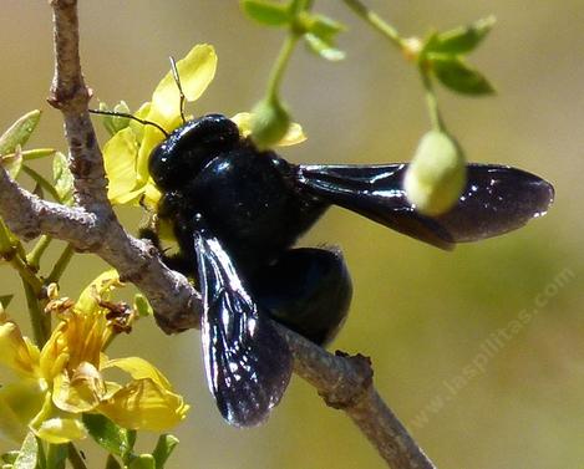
Input: What's the z-distance of the yellow flower seen at (168, 118) from the camera in centimeters?
Output: 19.8 centimetres
Input: What distance separates the black carpenter bee from the camera in centimeters?
Output: 19.7 centimetres
